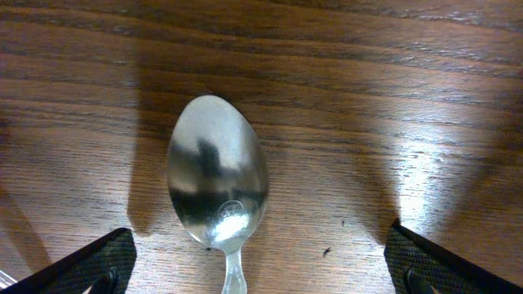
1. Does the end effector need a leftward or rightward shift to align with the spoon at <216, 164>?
Left for the spoon at <216, 164>.
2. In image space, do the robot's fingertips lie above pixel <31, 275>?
Yes.
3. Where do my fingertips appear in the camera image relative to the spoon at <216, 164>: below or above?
In the camera image, the fingertips are below the spoon at <216, 164>.
